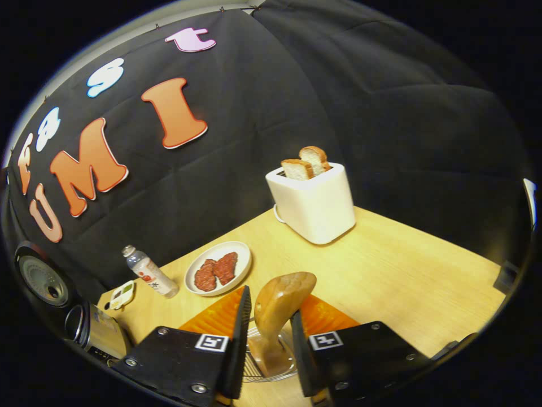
What's the as-the-crow-flies distance from pixel (169, 161) to pixel (284, 238) (mm)? Answer: 450mm
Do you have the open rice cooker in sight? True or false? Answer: false
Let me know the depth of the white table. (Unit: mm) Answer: not found
what depth is the white toaster at
(Unit: mm) Answer: 305mm
Find a plate. Give the pixel, then the depth in mm. Answer: (239, 254), 428mm
Can you see the table? True or false? Answer: true
